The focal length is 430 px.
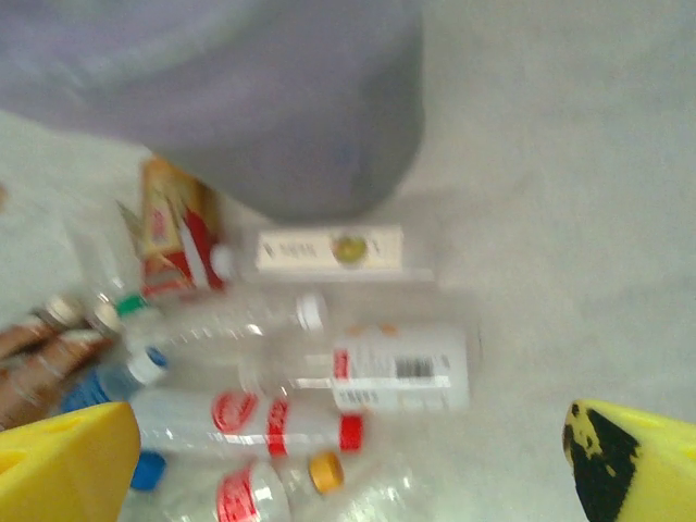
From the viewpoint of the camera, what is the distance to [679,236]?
35.0cm

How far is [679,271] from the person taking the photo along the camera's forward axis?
344 mm

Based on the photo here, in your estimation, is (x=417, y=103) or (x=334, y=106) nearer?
(x=334, y=106)

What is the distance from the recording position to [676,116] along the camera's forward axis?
37.0 centimetres

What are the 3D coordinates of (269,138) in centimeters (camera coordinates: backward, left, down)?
(-23.2, 4.0, -6.7)

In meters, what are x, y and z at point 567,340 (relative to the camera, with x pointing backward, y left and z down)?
(-0.352, -0.186, 0.065)

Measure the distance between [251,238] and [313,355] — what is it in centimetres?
12.1

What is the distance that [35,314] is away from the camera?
437 mm

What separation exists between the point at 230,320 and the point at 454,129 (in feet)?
0.909

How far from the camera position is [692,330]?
33.4 centimetres

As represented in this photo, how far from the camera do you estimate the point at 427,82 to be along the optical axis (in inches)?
16.96

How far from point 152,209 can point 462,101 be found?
31.4 centimetres

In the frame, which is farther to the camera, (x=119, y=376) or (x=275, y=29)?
(x=119, y=376)

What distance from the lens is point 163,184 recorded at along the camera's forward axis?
39.9 centimetres

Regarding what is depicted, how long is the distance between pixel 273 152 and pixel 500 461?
29.7 centimetres

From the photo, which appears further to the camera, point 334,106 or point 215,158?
point 215,158

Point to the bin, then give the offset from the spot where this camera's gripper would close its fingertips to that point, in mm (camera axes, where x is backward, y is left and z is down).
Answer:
(250, 109), offset (-90, 41, -101)

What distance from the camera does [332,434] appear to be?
34.7 cm
